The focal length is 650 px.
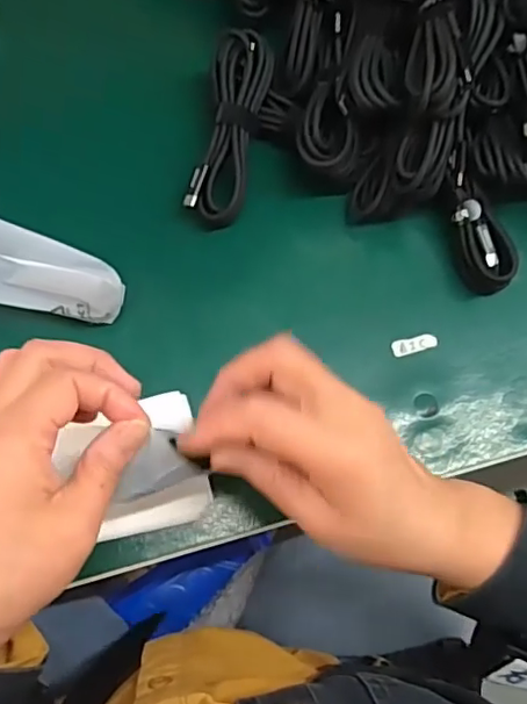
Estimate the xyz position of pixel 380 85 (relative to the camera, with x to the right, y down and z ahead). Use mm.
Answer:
(67, -149, 400)

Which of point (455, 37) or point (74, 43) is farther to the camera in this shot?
point (74, 43)

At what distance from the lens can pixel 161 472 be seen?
0.305 meters

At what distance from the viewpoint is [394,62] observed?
16.39 inches

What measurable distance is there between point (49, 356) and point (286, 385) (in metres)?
0.107

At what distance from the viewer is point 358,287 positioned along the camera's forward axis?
435mm

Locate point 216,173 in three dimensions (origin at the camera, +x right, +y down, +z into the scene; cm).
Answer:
(-2.9, -10.6, 41.8)

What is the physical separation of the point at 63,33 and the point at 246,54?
6.07 inches

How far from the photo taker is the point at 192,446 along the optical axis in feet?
0.952

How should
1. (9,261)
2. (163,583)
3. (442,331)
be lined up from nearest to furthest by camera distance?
(9,261)
(442,331)
(163,583)

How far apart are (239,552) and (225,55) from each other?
1.271ft

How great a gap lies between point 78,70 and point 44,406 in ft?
1.049

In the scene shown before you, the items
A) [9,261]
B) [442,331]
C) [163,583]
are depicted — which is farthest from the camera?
[163,583]

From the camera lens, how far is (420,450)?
395mm

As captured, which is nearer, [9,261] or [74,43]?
[9,261]

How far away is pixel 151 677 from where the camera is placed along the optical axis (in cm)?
35.6

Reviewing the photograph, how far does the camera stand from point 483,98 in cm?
41.1

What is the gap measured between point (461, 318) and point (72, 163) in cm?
30.0

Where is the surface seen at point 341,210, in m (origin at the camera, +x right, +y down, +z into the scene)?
(0.051, -0.089, 0.443)

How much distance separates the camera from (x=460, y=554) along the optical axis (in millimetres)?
287

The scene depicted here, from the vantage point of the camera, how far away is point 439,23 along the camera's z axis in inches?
15.41

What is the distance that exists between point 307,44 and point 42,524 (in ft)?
1.078

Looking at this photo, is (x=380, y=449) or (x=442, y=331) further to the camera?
(x=442, y=331)
